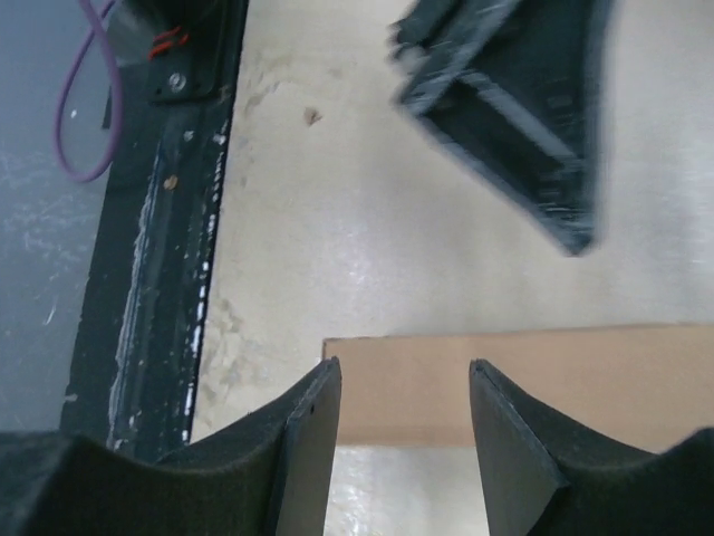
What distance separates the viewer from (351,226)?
36.2cm

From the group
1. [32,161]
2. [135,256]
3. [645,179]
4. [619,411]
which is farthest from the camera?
[32,161]

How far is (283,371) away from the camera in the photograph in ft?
1.149

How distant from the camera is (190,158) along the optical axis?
429 mm

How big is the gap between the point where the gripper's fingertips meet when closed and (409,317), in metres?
0.182

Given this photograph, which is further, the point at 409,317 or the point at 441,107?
the point at 409,317

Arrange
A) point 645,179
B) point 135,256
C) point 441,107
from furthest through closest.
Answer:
point 135,256 > point 645,179 > point 441,107

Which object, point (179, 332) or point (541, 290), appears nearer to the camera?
point (541, 290)

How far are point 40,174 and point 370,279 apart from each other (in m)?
0.342

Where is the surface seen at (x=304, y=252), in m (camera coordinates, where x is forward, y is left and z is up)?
(0.370, 0.038, 0.011)

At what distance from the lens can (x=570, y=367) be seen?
0.199m

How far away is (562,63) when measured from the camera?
0.478ft

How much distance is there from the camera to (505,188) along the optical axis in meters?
0.170

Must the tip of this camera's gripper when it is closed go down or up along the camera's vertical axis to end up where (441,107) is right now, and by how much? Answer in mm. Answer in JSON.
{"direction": "up", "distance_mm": 83}

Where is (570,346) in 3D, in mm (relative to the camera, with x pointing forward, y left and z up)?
(201, -93, -34)

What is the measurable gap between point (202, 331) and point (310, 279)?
9.4cm

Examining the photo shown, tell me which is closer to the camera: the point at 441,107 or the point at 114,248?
the point at 441,107

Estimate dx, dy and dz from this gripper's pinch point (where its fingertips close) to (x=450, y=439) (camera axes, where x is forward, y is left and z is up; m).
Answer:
(0.064, -0.027, -0.048)

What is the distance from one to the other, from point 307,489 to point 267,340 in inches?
10.48

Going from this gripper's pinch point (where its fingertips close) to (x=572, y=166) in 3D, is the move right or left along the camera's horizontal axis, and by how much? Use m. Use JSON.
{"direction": "right", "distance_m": 0.058}

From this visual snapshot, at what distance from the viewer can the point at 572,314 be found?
29.0cm

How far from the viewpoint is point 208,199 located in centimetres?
41.1

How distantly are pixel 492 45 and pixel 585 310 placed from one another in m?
0.195

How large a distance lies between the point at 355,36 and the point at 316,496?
0.385 metres

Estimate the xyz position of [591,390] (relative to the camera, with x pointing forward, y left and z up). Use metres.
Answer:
(0.194, -0.099, -0.052)

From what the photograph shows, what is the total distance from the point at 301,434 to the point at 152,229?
0.367m

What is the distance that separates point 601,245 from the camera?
0.294 metres
